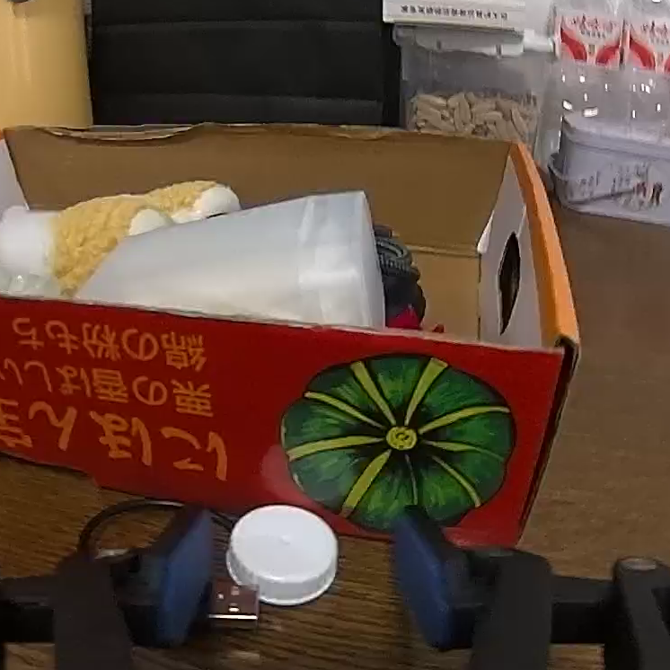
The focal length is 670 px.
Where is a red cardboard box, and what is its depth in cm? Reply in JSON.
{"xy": [160, 398], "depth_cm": 17.5}
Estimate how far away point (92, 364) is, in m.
0.174
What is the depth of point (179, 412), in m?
0.177
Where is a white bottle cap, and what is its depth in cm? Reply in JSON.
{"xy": [283, 557], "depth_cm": 16.3}
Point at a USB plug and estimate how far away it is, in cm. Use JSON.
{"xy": [233, 602], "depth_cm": 16.0}
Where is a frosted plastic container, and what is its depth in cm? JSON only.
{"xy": [250, 263], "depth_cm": 17.7}
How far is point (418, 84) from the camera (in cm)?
45.9
